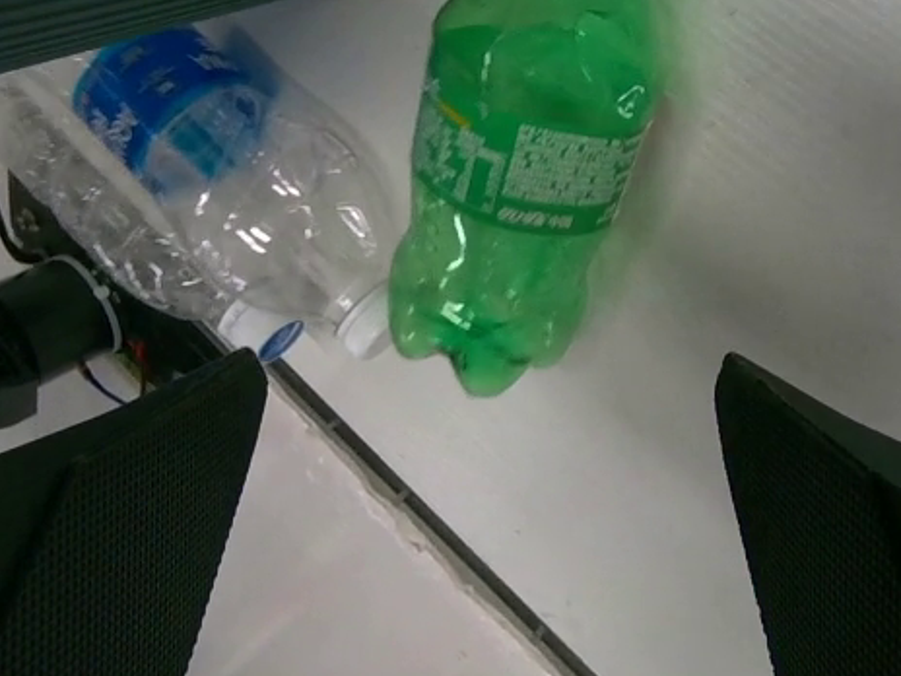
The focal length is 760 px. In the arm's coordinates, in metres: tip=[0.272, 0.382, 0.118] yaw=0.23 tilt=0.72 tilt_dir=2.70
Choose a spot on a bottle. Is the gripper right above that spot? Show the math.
Bottle: pixel (544, 84)
Spot straight below the gripper: (699, 207)
Offset right in the picture ≈ -0.022 m
Offset up in the picture ≈ 0.043 m
Picture right, in the arm's axes = (cos(yaw), sin(yaw)) = (cos(0.23), sin(0.23)) = (0.974, 0.228)
Picture up, in the arm's axes = (-sin(yaw), cos(yaw)) = (-0.228, 0.974)
Move = offset right * picture right + offset up * picture up = -0.022 * (0.974, 0.228) + 0.043 * (-0.228, 0.974) = (-0.031, 0.037) m
Target = tip + move = (0.272, 0.382) + (-0.031, 0.037) = (0.241, 0.419) m
Distance to move = sqrt((-0.031)^2 + 0.037^2) = 0.048 m
Lined up (within 0.02 m)? 0.048 >= 0.02, so no
